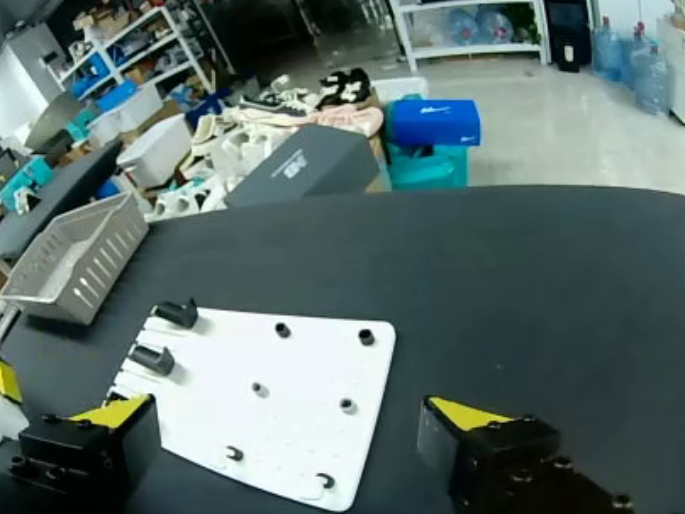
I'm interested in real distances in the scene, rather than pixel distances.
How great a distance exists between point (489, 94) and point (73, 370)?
8.482 ft

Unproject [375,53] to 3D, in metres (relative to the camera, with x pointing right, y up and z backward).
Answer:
(0.409, 2.119, -3.306)

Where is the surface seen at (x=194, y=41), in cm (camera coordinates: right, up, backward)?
(-138.6, 217.9, -286.9)

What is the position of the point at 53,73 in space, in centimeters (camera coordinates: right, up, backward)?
(-389.3, 267.8, -328.2)

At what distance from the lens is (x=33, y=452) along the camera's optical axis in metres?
0.049

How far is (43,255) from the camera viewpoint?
1.973ft

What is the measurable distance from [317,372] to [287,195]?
0.520m

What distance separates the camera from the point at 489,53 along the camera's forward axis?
8.658 feet

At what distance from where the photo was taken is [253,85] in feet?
11.871

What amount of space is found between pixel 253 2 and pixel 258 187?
4.264 meters

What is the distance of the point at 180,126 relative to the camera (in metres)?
1.745

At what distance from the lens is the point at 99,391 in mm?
343

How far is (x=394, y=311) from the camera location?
0.315 meters

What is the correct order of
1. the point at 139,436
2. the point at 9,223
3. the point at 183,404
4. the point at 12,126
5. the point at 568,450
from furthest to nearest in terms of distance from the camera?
1. the point at 12,126
2. the point at 9,223
3. the point at 183,404
4. the point at 568,450
5. the point at 139,436

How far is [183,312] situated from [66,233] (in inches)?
22.61

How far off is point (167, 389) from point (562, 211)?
17.82 inches

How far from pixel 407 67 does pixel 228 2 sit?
2.142m

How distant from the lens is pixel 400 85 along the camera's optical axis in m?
1.549

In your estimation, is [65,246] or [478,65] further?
[478,65]

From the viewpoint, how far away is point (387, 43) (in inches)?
133.28

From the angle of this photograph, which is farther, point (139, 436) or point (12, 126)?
point (12, 126)

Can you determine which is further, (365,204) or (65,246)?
(65,246)

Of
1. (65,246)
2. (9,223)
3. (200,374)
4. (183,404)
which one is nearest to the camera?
(183,404)
